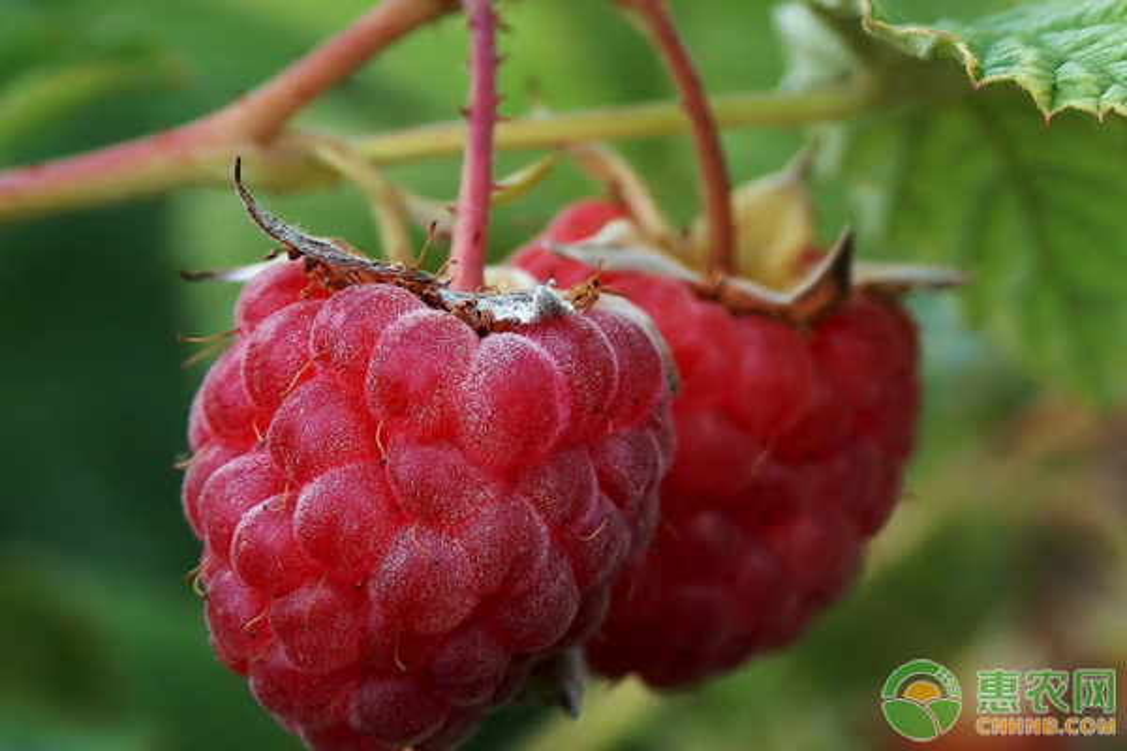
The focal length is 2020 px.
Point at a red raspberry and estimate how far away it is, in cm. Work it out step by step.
Pixel: (414, 502)
Edge pixels: (211, 633), (654, 348)
Span in pixels = sqrt((654 - 211)^2 + (633 - 348)^2) = 527 px
Actual span: about 2.1 cm
Distance = focal length * actual span / span in pixels = 2020 * 2.1 / 527 = 8.0 cm
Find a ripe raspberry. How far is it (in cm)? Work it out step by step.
Pixel: (754, 468)
Edge pixels: (720, 671), (776, 321)
Span in pixels = sqrt((776 - 720)^2 + (671 - 321)^2) = 354 px
Actual span: about 1.6 cm
Distance = focal length * actual span / span in pixels = 2020 * 1.6 / 354 = 9.1 cm
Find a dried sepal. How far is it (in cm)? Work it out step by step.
Pixel: (408, 276)
Edge pixels: (250, 216), (573, 314)
Span in pixels = sqrt((573 - 250)^2 + (314 - 216)^2) = 338 px
Actual span: about 1.3 cm
Distance = focal length * actual span / span in pixels = 2020 * 1.3 / 338 = 7.8 cm
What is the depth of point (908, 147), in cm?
11.1
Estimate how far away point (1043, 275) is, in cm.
11.6
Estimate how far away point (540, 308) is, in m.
0.079
